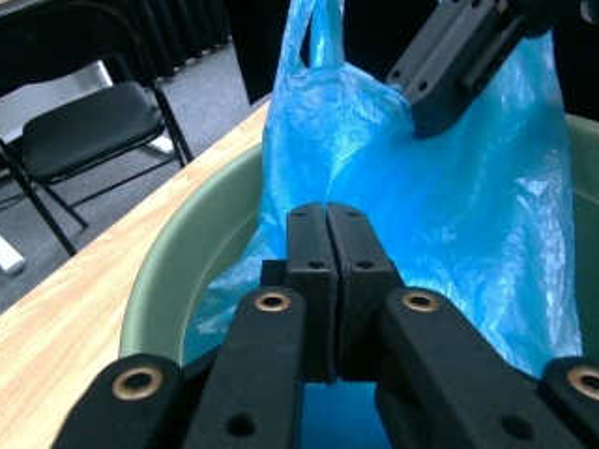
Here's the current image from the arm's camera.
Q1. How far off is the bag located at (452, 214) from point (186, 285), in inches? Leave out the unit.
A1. 4.4

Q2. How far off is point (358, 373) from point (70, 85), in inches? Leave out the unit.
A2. 76.4

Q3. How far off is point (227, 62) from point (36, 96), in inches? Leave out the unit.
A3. 42.5

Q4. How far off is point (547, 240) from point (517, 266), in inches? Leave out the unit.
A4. 0.6

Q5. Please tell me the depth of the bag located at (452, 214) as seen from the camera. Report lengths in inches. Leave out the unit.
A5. 5.7

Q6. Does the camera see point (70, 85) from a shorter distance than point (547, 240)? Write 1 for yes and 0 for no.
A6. 0

